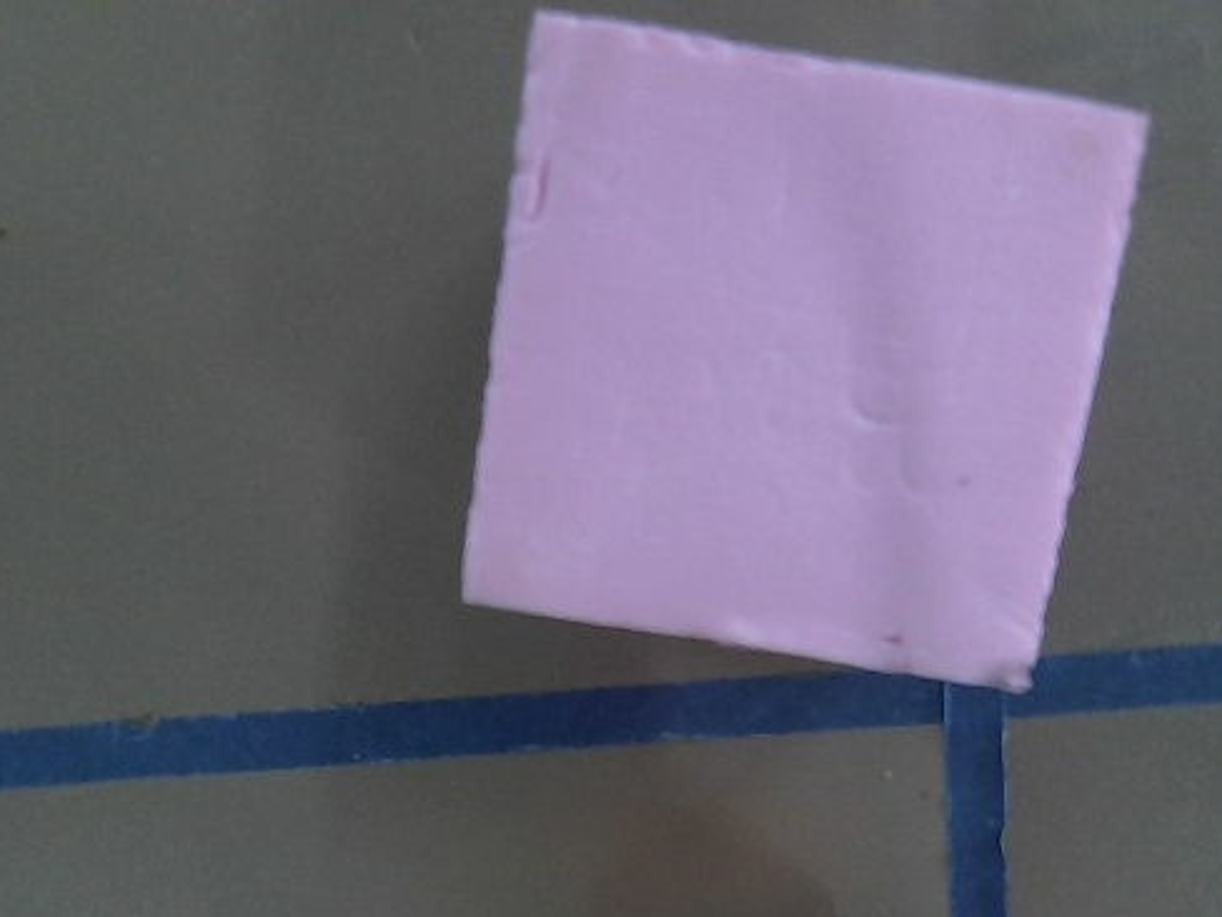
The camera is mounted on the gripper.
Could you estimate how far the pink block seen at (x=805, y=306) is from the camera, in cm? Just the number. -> 11.7
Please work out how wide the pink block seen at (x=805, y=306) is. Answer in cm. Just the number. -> 6.1
